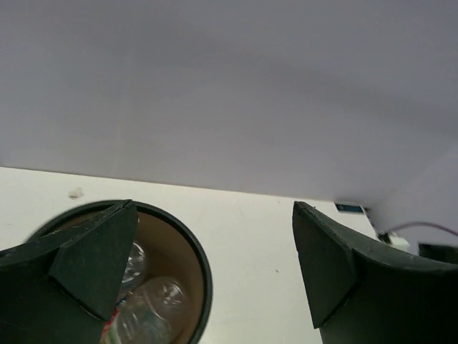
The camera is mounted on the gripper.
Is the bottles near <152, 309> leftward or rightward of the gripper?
left

